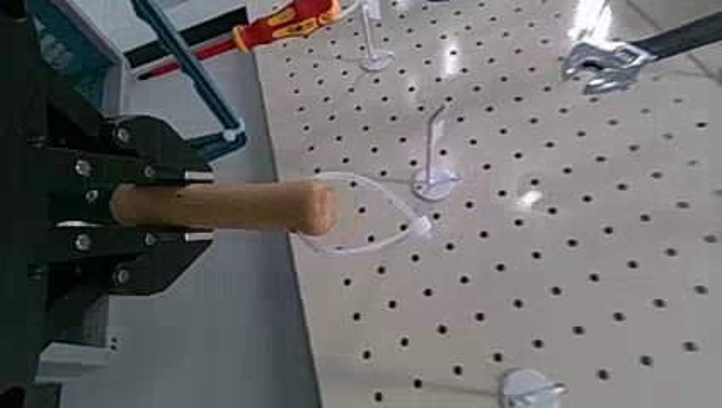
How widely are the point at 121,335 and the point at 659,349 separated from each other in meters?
0.45

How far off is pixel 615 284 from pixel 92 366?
0.34m

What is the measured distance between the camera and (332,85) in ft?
1.33

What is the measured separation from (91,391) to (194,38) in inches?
18.33

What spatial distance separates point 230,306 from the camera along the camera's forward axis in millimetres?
348

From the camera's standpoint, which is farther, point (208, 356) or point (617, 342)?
point (208, 356)

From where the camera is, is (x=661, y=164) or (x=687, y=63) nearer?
(x=661, y=164)

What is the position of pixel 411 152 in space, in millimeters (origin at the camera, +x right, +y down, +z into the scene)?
(45, -51, 342)

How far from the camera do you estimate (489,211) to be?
300 millimetres

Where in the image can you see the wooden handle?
(256,206)

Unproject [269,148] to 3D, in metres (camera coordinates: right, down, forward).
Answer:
(-0.107, -0.067, 0.427)

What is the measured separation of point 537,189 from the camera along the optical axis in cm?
30.2

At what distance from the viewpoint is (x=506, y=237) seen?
288mm

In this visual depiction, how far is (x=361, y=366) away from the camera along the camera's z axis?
0.27m

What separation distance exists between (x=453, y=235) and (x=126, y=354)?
0.32 metres

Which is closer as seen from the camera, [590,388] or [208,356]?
[590,388]

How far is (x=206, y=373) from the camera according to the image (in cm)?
32.4

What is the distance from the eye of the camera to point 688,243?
0.26 meters
